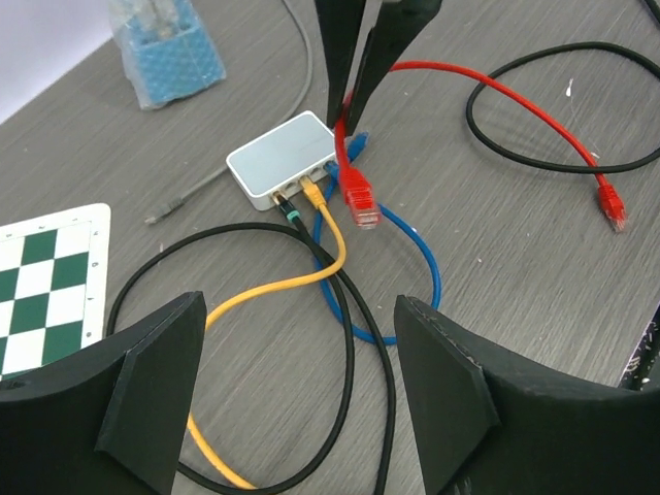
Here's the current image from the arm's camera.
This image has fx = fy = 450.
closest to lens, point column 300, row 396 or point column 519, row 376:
Point column 519, row 376.
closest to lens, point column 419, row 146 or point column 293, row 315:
Point column 293, row 315.
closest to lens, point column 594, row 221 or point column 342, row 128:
Point column 342, row 128.
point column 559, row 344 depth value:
34.6 cm.
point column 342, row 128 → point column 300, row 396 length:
20.5 cm.
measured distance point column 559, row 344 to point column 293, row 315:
20.9 cm.
